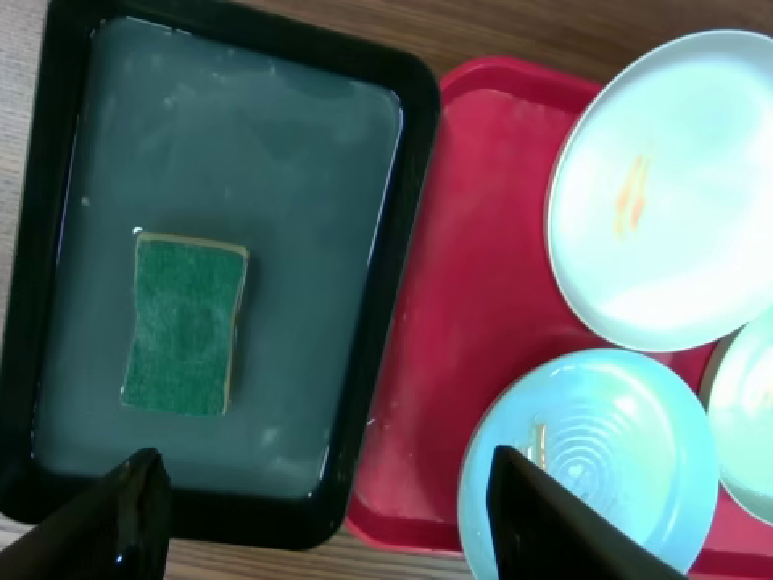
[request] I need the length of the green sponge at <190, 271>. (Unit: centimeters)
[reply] My estimate is 9.1 cm.
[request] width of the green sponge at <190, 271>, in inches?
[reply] 1.9 in, roughly.
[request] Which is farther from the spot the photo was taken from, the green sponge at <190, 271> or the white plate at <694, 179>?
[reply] The white plate, it's more distant.
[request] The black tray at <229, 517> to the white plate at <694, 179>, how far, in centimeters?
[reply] ~35.2 cm
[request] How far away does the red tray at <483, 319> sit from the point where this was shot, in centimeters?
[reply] It's 32.6 cm away.
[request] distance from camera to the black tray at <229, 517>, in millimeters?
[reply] Close to 311 mm.
